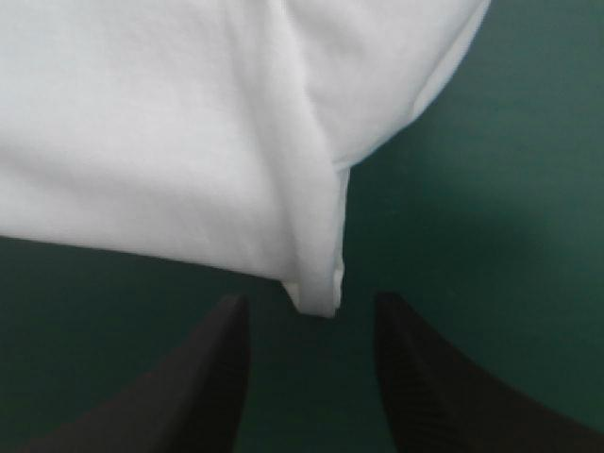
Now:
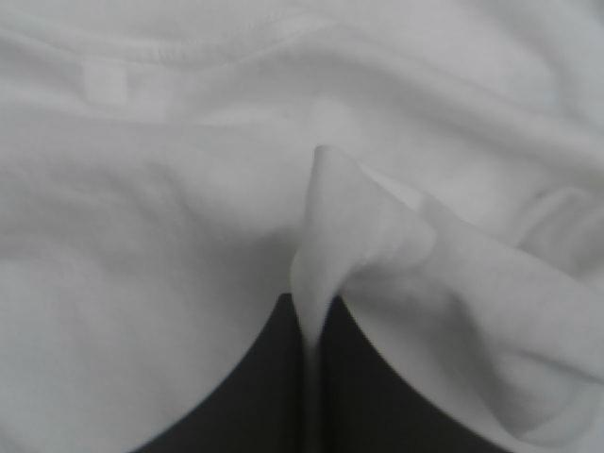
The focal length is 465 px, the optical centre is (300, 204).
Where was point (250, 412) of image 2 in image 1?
on the gripper
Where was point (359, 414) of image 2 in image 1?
on the gripper
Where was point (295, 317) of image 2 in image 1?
on the gripper
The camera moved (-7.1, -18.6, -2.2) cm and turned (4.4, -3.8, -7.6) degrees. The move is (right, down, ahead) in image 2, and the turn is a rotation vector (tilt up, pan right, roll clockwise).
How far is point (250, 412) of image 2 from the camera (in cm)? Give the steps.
Match in image 1: it moves with the camera, so can't triangulate
Depth by eye ≈ 6.9 cm
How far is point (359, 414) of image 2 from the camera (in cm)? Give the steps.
Match in image 1: it moves with the camera, so can't triangulate
Depth by eye ≈ 6.8 cm
